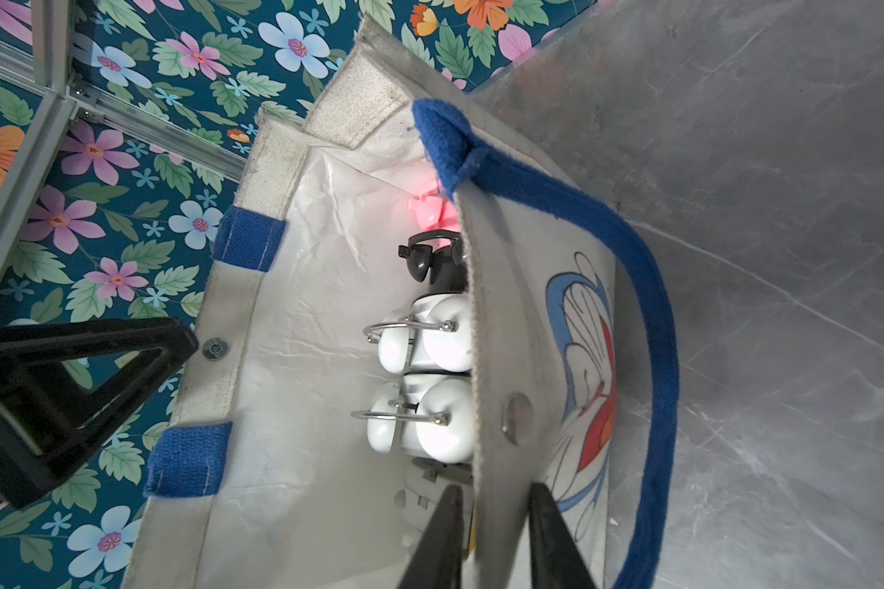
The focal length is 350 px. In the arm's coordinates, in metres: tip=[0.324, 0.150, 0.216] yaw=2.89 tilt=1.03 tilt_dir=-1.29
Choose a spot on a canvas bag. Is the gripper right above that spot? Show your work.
Canvas bag: at (289, 549)
Where the gripper would land: (683, 473)
Gap right in the picture ≈ -0.208 m
Gap up in the picture ≈ -0.047 m
Picture right, in the arm's axes = (cos(yaw), sin(yaw)) = (cos(2.89), sin(2.89)) = (-0.969, 0.249)
Picture up, in the arm's axes = (-sin(yaw), cos(yaw)) = (-0.249, -0.969)
Move = gap right × picture right + gap up × picture up = -0.208 × (-0.969, 0.249) + (-0.047) × (-0.249, -0.969) = (0.213, -0.006) m
Target = tip + move = (0.324, 0.150) + (0.213, -0.006) = (0.537, 0.144) m
Length of the move = √(0.213² + (-0.006)²) = 0.213 m
Lined up (within 0.02 m)? 0.213 ≥ 0.02, so no
